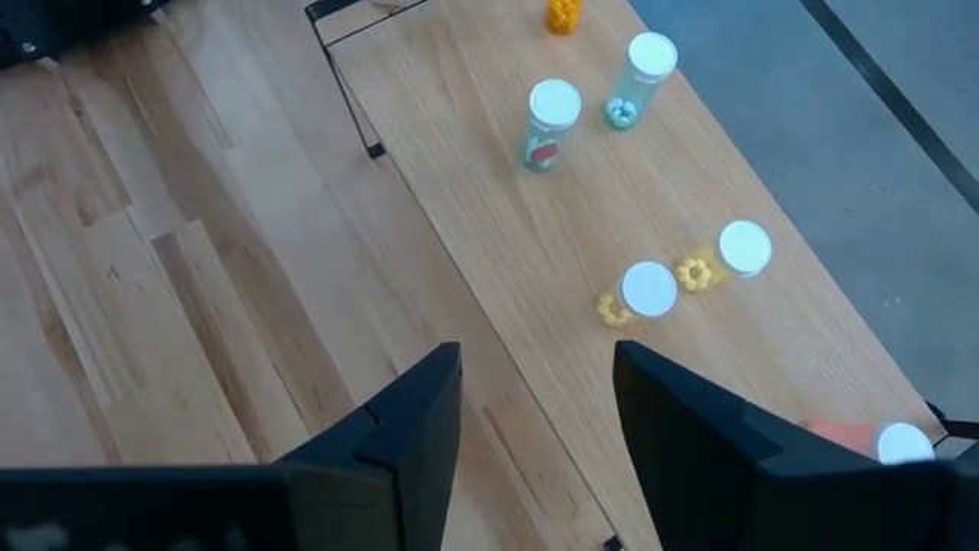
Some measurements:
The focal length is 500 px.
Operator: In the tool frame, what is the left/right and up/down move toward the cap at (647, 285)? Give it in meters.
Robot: Move 0.059m right and 0.031m down.
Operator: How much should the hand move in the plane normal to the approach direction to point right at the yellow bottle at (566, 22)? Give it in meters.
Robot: The gripper should go 0.032m right and 0.097m up.
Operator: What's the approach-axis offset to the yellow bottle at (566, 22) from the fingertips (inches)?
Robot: 10.4in along the approach axis.
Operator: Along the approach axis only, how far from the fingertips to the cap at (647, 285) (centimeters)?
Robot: 12.2cm.
